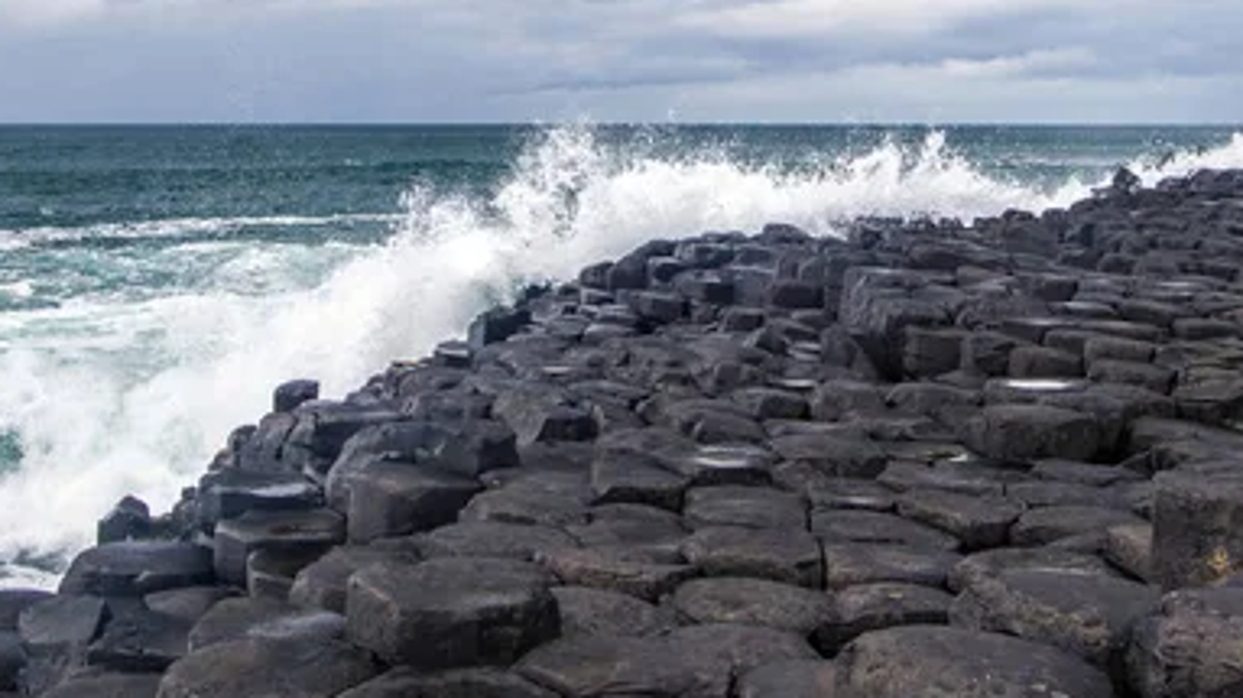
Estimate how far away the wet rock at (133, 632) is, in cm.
449.0
